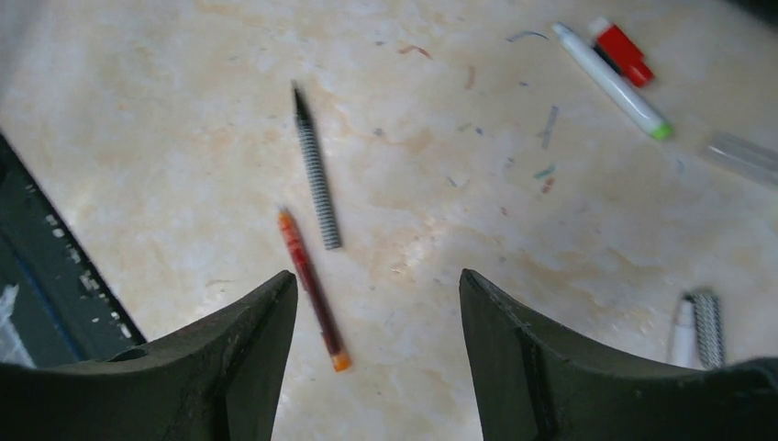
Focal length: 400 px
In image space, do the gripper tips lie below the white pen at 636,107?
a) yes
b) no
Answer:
a)
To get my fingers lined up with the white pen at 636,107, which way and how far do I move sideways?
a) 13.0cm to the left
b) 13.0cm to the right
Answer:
b)
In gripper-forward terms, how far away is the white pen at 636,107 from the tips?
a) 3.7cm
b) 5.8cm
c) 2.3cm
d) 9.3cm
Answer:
d)
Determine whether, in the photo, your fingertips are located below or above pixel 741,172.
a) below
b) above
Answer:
a)
